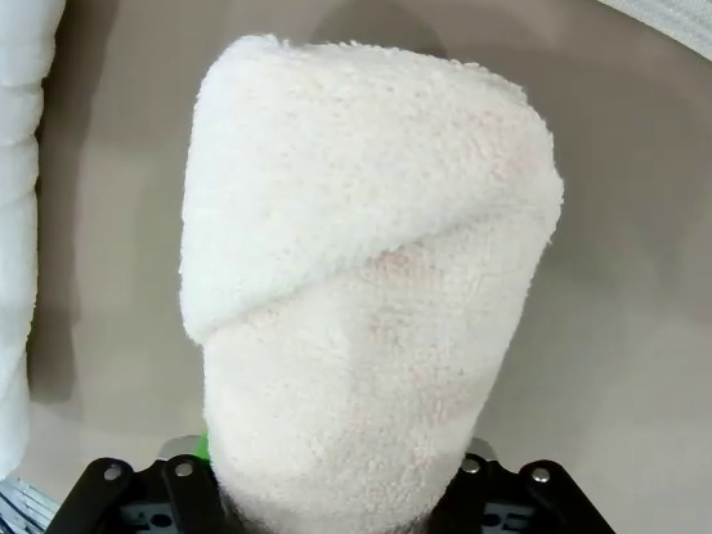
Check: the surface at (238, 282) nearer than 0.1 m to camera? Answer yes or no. Yes
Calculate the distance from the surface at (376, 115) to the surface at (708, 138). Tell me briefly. Roughly 0.120 m in a straight line.
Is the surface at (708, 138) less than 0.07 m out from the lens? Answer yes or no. No
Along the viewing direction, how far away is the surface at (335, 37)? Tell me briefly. It's 0.123 m away.
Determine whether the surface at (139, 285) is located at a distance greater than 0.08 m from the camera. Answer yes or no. Yes
